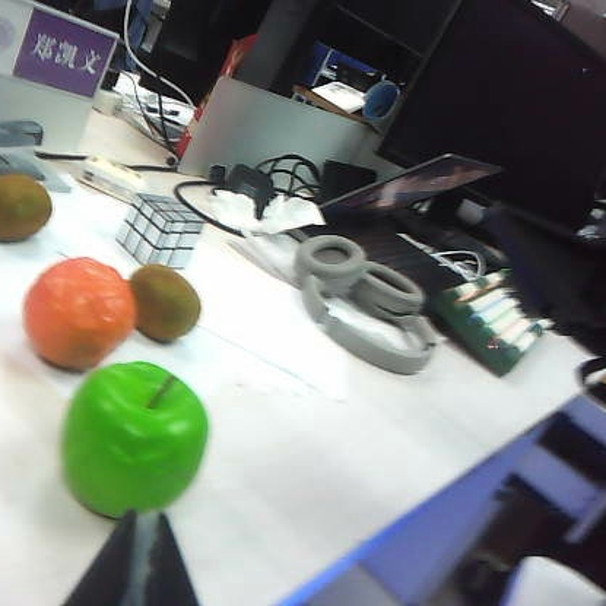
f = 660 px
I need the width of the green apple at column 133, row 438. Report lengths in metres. 0.074 metres
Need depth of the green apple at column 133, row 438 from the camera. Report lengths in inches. 13.2 inches
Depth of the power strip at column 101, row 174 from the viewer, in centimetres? 80.5 centimetres
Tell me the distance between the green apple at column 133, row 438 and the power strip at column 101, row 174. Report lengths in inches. 20.4 inches
